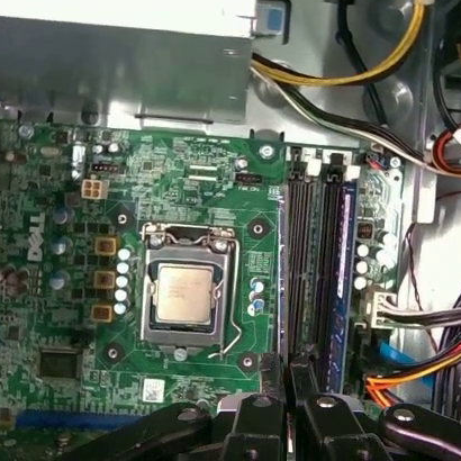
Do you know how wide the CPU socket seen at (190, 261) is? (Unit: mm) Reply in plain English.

The width across the CPU socket seen at (190, 261) works out to 48 millimeters.

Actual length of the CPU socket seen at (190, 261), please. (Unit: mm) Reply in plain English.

The physical length of the CPU socket seen at (190, 261) comes to roughly 67 millimeters.

